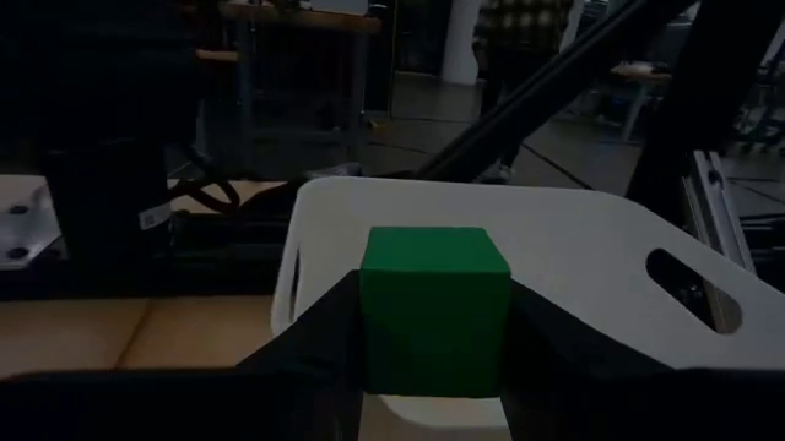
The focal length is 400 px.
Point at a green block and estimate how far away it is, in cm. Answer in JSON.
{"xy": [434, 270], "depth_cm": 8.2}
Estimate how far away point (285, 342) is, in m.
0.066
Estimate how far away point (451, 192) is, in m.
0.225
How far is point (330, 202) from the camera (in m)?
0.215
